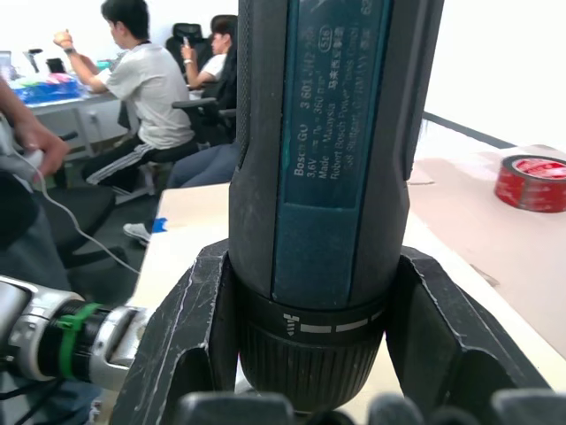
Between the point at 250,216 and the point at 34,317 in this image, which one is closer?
the point at 250,216

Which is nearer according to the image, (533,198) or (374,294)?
(374,294)

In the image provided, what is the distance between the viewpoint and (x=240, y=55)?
0.204 ft

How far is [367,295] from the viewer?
70mm

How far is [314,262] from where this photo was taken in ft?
0.212

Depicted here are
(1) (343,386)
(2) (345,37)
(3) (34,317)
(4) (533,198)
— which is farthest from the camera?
(4) (533,198)

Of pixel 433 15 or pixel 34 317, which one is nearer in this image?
pixel 433 15

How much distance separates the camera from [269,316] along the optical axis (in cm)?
7.1

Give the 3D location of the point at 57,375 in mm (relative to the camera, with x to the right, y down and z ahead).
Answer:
(-162, 120, 246)

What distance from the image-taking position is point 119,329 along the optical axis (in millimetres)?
249

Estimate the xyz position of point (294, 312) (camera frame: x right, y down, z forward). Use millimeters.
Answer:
(2, 20, 69)

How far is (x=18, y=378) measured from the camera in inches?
9.79

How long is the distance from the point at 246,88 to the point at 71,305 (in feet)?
0.874

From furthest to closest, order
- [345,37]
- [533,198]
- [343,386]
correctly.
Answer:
[533,198], [343,386], [345,37]

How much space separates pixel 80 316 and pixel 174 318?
0.772 feet

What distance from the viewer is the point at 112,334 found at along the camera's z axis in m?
0.245

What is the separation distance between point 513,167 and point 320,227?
570 millimetres

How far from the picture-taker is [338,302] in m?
0.068

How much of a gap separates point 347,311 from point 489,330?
0.025m

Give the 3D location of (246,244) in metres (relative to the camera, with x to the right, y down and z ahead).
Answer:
(-0.008, 0.007, 0.069)

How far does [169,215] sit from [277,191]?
0.514 meters

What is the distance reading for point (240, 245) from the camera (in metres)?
0.070

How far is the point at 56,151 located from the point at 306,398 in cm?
74.6
